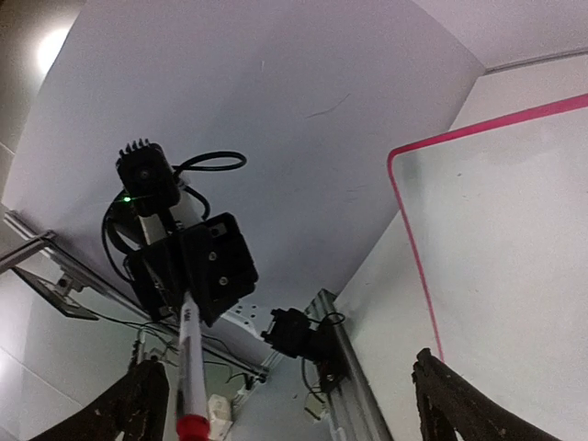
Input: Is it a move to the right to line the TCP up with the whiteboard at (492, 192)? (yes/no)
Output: Yes
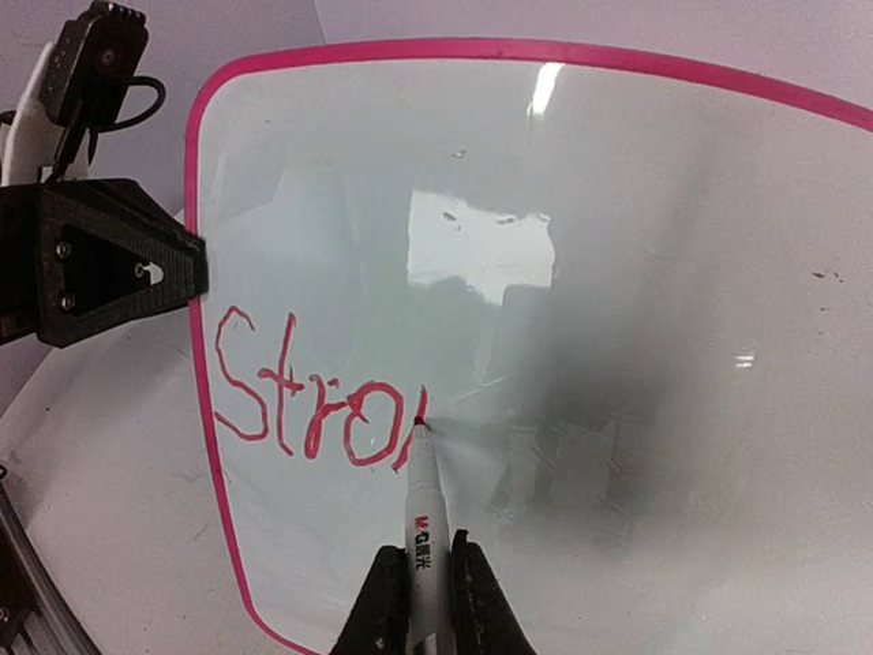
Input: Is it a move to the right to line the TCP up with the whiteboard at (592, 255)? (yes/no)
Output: Yes
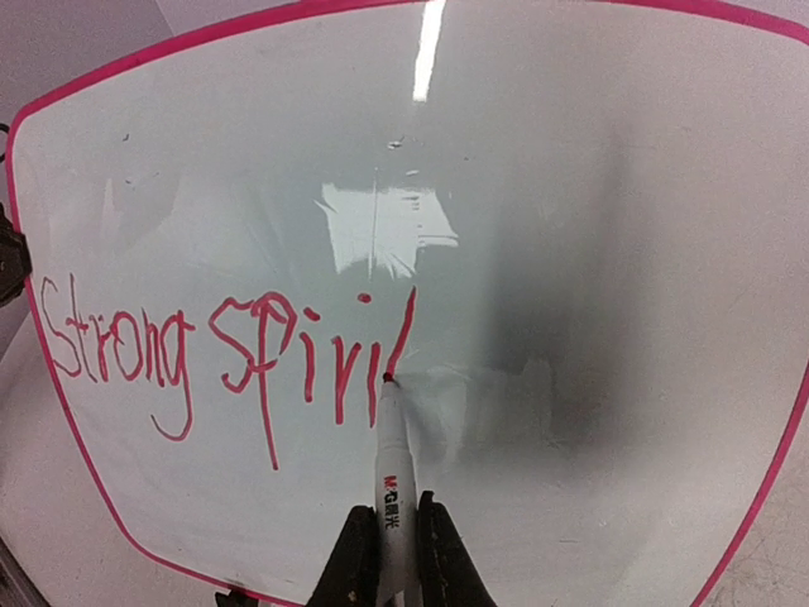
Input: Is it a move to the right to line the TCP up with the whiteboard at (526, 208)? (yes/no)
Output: Yes
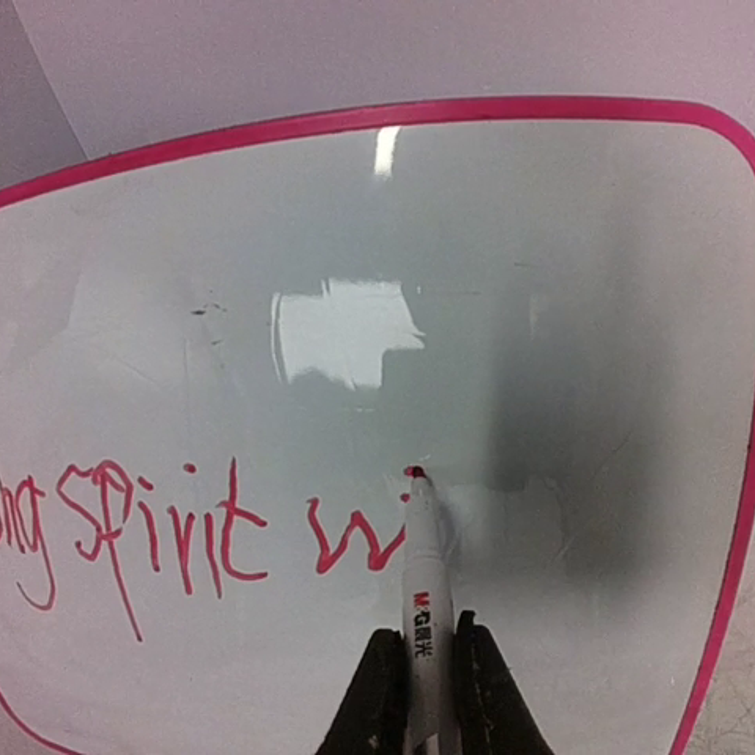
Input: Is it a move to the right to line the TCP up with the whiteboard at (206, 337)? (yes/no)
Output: No
